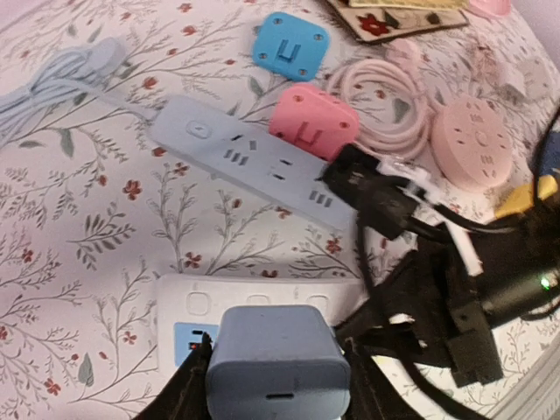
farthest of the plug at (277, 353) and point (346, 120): Point (346, 120).
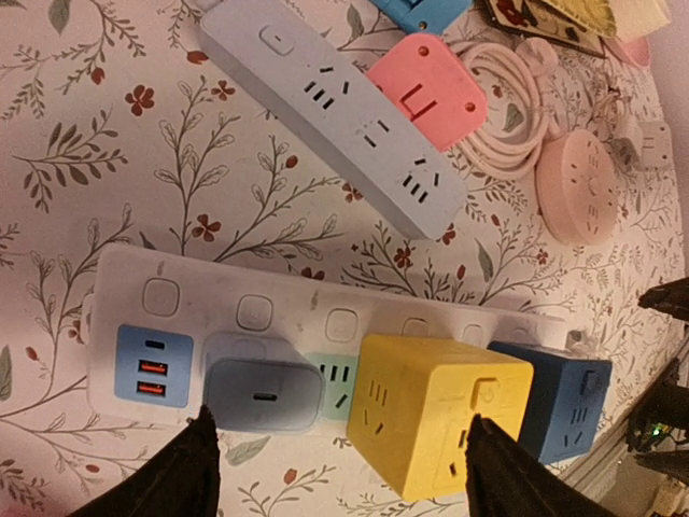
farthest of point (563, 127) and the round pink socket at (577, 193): Point (563, 127).
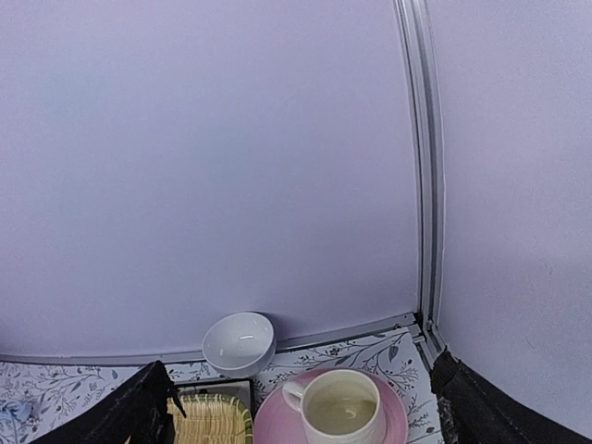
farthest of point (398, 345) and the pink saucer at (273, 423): Point (398, 345).
